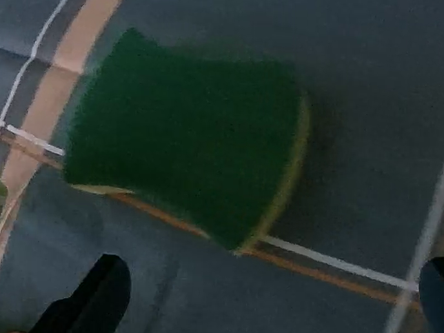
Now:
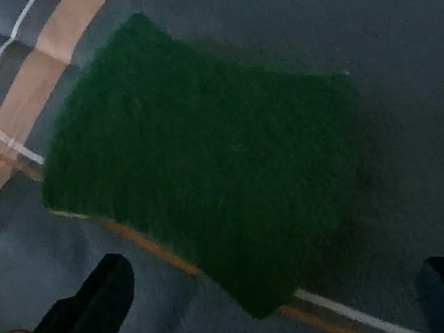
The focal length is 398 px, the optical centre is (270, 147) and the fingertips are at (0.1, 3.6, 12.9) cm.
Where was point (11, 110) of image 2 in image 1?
[36, 115]
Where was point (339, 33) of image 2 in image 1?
[297, 29]
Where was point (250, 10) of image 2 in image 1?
[224, 17]
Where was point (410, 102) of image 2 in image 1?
[358, 80]
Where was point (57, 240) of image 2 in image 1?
[78, 219]
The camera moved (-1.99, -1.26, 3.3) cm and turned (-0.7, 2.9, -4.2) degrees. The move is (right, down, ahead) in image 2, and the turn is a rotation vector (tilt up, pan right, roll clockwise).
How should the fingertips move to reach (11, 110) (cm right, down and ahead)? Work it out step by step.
Match in image 1: (36, 115)
Lens distortion: significant, but it mostly cancels in the depth
Corrected for the turn = (36, 115) rotated by (0.7, -2.9, 4.2) degrees = (11, 91)
Shift in y = 91 - 110 = -19 px
Pixels from centre = 91 - 147 = -56 px
Depth = (focal length × move down - pixels from centre × move ahead) / shift = (398 × (-1.26) - (-56) × 3.3) / (-19) = (-501.48 - (-184.8)) / (-19) = -316.68 / (-19) = 16.7 cm
Right of the camera ≈ -12.9 cm
Down from the camera ≈ -1.9 cm
From the fingertips = (right, down, depth) - fingertips = (-12.9, -1.9, 16.7) - (0.1, 3.6, 12.9) = (-13.0, -5.5, 3.8) cm
If I closed now, would that point be between the fingertips? no
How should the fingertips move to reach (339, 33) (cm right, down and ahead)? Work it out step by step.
Match in image 1: (297, 29)
Lens distortion: small
Corrected for the turn = (297, 29) rotated by (0.7, -2.9, 4.2) degrees = (286, 26)
Shift in x = 286 - 339 = -53 px
Pixels from centre = 286 - 270 = 16 px
Depth = (focal length × move right - pixels from centre × move ahead) / shift = (398 × (-1.99) - 16 × 3.3) / (-53) = (-792.02 - 52.8) / (-53) = -844.82 / (-53) = 15.9 cm
Right of the camera ≈ 2.9 cm
Down from the camera ≈ -4.7 cm
From the fingertips = (right, down, depth) - fingertips = (2.9, -4.7, 15.9) - (0.1, 3.6, 12.9) = (2.8, -8.3, 3.0) cm
If I closed now, would that point be between the fingertips? no
